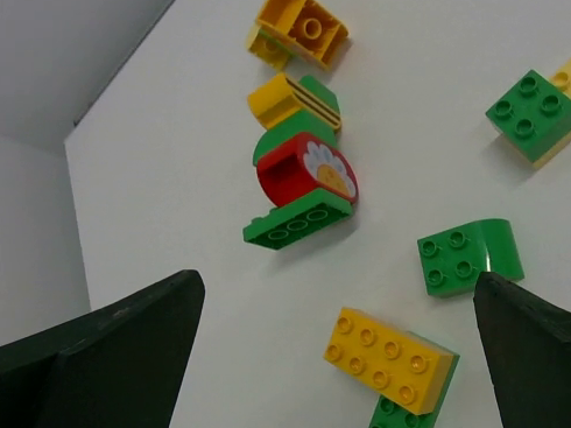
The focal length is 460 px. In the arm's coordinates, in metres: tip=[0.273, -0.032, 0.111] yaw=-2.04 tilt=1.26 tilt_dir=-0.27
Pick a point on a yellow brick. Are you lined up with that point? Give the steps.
Yellow brick: at (406, 367)
Spot straight below the gripper: (464, 318)
Gap right in the image ≈ -0.022 m
Gap up in the image ≈ -0.025 m
Image right, in the arm's axes = (cos(yaw), sin(yaw)) = (cos(-2.04), sin(-2.04)) = (-0.452, -0.892)
Image up, in the arm's axes = (-sin(yaw), cos(yaw)) = (0.892, -0.452)
Move = gap right × image right + gap up × image up = -0.022 × (-0.452, -0.892) + (-0.025) × (0.892, -0.452) = (-0.012, 0.031) m
Target = tip + move = (0.273, -0.032) + (-0.012, 0.031) = (0.261, -0.001) m
Length of the move = √((-0.012)² + 0.031²) = 0.033 m
Lined up (within 0.02 m)? 0.033 ≥ 0.02, so no
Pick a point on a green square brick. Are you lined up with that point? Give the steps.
Green square brick: at (293, 222)
Spot straight below the gripper: (464, 318)
Gap right in the image ≈ -0.087 m
Gap up in the image ≈ 0.060 m
Image right, in the arm's axes = (cos(yaw), sin(yaw)) = (cos(-2.04), sin(-2.04)) = (-0.452, -0.892)
Image up, in the arm's axes = (-sin(yaw), cos(yaw)) = (0.892, -0.452)
Move = gap right × image right + gap up × image up = -0.087 × (-0.452, -0.892) + 0.060 × (0.892, -0.452) = (0.093, 0.050) m
Target = tip + move = (0.273, -0.032) + (0.093, 0.050) = (0.366, 0.018) m
Length of the move = √(0.093² + 0.050²) = 0.106 m
Lined up (within 0.02 m)? 0.106 ≥ 0.02, so no
